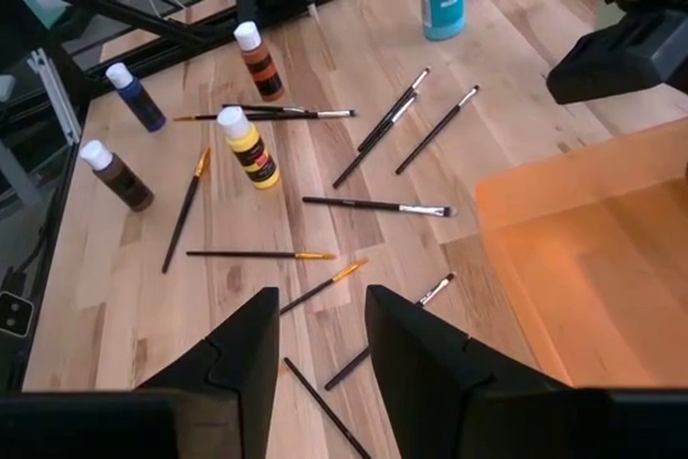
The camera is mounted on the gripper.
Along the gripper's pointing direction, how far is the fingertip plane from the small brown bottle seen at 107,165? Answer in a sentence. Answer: The along-axis distance from the fingertips to the small brown bottle seen at 107,165 works out to 35.6 centimeters.
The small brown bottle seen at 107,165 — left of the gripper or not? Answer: Yes.
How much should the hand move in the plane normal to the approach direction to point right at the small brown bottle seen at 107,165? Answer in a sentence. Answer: The in-plane displacement from the gripper axis to the small brown bottle seen at 107,165 amounts to 21.3 centimeters left and 3.8 centimeters down.
